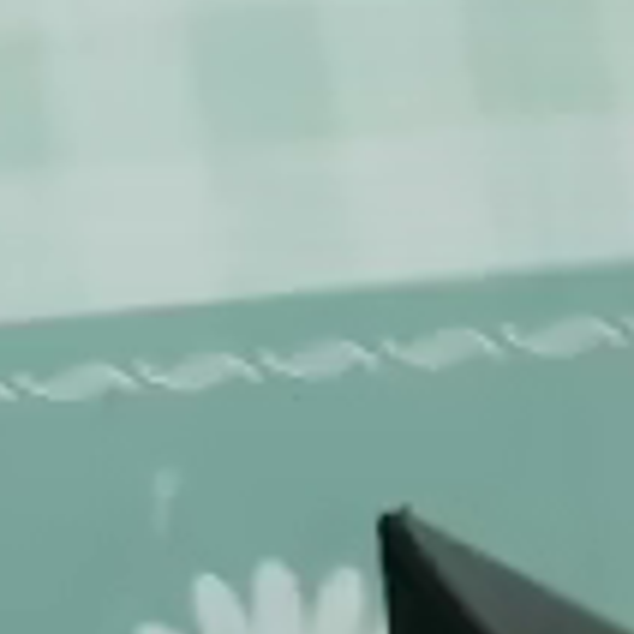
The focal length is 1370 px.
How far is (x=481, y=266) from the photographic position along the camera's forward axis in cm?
42.2

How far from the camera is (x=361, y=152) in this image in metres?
0.416

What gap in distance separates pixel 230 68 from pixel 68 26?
0.163 ft

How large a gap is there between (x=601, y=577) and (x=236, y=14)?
0.200 metres

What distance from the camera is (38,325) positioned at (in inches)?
15.67

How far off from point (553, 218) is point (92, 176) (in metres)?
0.139

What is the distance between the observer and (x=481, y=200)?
0.423 meters

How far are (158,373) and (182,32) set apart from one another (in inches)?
4.02

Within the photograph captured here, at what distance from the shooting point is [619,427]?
0.429 m

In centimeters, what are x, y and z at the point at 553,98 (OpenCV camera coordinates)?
(7.0, -6.6, 42.5)

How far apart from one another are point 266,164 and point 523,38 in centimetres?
8.6

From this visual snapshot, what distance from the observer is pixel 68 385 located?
0.399 meters

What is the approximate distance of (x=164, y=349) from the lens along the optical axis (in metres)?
0.403

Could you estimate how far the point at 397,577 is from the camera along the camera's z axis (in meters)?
0.192

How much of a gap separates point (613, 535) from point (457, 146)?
12.5cm

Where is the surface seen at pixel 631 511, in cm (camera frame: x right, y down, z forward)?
(9.2, 5.8, 42.9)

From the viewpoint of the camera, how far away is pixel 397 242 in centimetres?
41.8

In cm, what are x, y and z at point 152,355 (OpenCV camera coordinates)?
(-4.8, 1.2, 40.3)
